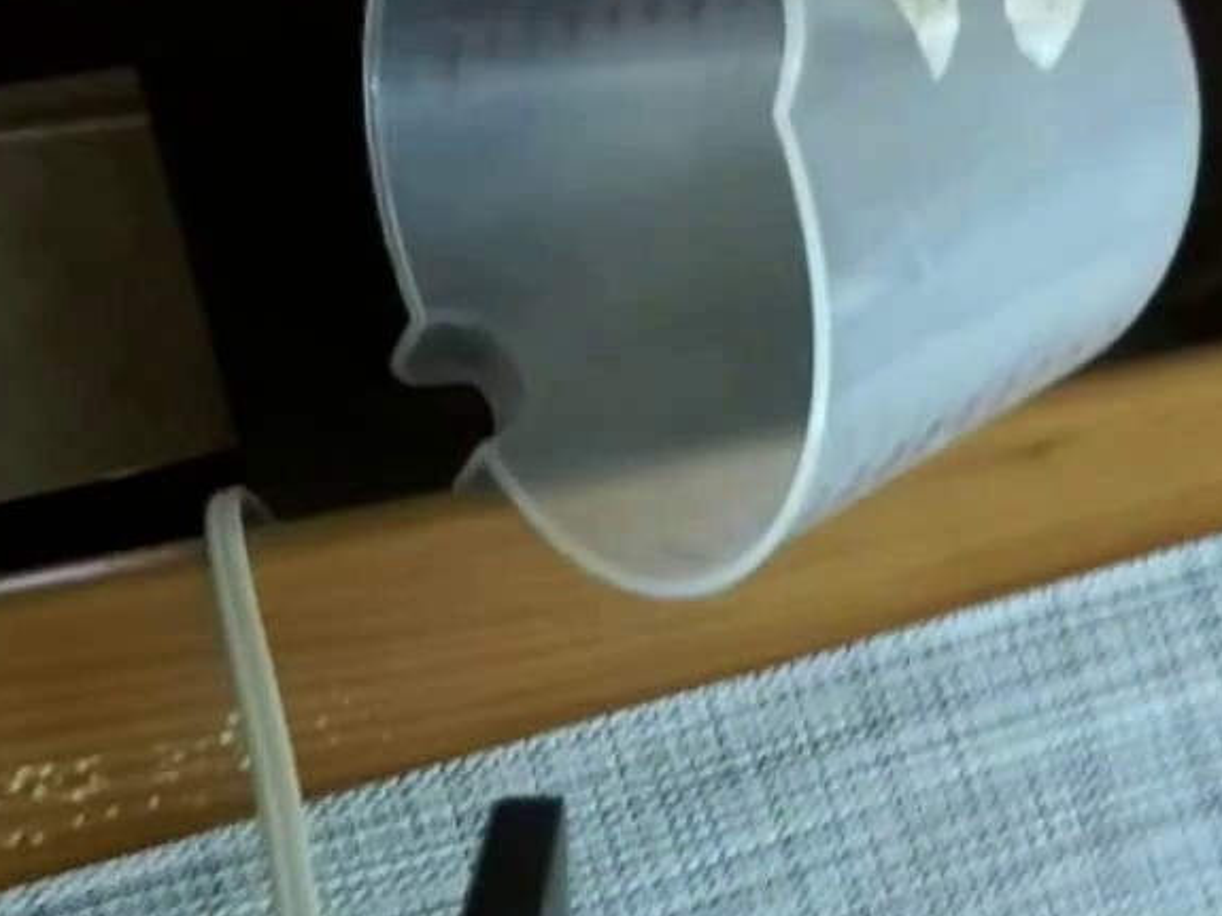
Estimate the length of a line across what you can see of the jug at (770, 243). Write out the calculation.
Real size ~ 15.1 cm
Opposite edges: (387, 243), (1180, 243)
Size in pixels = 1180 - 387 = 793 px
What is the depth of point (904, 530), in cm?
33.4
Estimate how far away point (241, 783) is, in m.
0.301
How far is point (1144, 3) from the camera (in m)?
0.284
